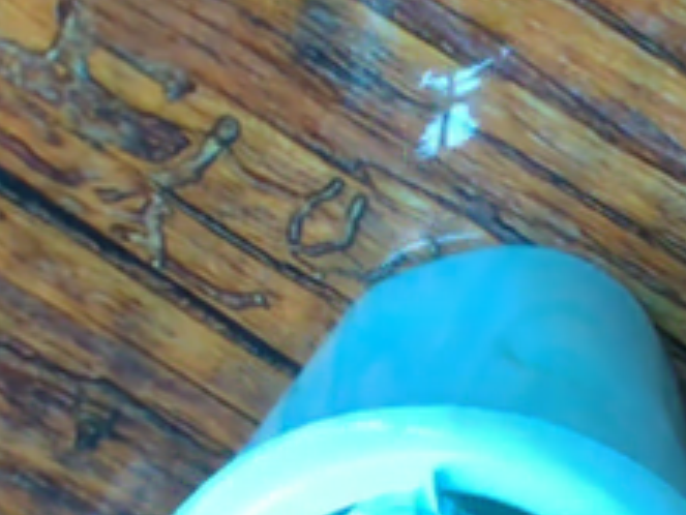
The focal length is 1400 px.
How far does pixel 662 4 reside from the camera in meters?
0.343

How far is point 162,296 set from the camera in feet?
1.332

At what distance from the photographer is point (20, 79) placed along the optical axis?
1.262 feet

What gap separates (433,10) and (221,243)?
0.091 meters

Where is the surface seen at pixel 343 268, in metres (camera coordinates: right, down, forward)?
(0.000, 0.003, 0.391)

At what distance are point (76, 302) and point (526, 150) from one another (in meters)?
0.139

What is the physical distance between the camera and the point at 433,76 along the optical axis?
36.3 cm

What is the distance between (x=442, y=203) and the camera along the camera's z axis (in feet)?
1.237

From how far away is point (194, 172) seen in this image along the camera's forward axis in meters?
0.387

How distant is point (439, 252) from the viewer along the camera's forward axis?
0.382 m

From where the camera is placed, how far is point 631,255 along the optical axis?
1.224 feet

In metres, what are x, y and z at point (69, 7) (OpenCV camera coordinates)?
(-0.071, -0.066, 0.373)

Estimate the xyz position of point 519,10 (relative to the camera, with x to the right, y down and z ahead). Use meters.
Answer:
(0.045, -0.062, 0.351)

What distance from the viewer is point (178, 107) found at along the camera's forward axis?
0.380m
